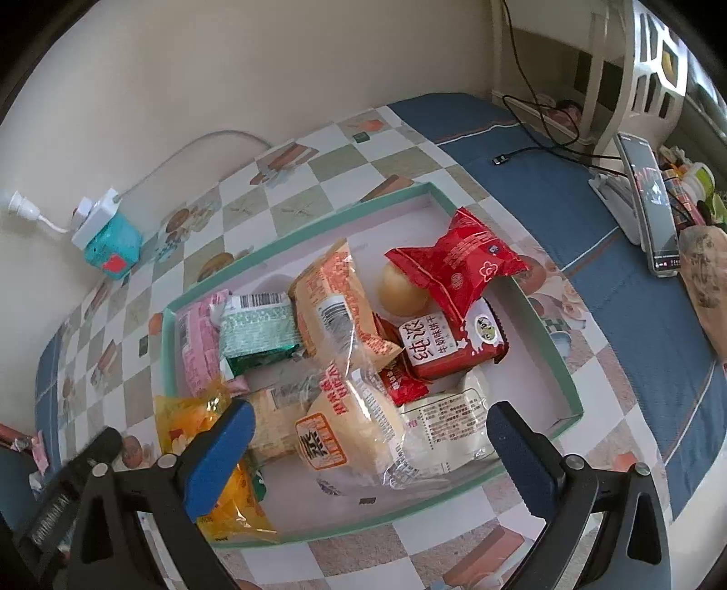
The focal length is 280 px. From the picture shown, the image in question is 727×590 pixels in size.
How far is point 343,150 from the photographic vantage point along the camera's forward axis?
12.83 inches

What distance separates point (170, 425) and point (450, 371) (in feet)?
0.601

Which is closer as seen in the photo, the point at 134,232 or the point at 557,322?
the point at 557,322

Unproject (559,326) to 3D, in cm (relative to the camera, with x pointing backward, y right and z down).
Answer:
(-18.9, 15.5, 0.5)

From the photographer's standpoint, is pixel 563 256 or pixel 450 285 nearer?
pixel 450 285

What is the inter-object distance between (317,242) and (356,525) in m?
0.234

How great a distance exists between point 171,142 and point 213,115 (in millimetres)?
75

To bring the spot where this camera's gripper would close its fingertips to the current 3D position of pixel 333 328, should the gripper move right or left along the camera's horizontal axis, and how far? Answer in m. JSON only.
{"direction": "left", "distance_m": 0.023}

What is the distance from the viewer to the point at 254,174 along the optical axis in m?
0.343

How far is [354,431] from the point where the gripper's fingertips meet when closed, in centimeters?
1.9

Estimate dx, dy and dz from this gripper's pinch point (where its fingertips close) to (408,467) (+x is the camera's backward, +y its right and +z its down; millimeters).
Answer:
(-21, 23, 52)

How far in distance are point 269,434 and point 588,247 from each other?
0.327 metres

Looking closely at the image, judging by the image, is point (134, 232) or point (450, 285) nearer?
point (450, 285)

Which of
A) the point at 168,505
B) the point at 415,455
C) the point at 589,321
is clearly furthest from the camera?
the point at 589,321

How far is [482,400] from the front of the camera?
0.168m

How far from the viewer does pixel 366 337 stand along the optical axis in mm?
166

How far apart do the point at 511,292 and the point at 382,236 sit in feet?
0.411

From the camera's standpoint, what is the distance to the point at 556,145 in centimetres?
27.6

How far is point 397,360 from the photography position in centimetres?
18.2

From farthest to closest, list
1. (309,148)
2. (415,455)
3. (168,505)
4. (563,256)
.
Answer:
(309,148) > (563,256) > (415,455) > (168,505)

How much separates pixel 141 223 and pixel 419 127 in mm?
486

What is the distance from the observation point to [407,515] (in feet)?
0.437

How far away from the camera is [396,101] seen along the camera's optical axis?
38.1cm

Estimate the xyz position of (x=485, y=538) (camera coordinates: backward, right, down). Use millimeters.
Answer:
(-138, 81, 152)

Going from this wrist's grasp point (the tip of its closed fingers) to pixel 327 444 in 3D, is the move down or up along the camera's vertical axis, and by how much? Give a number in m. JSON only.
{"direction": "down", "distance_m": 0.026}

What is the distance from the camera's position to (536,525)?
13.2 centimetres

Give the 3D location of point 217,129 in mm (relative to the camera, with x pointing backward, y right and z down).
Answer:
(-303, -227, -288)
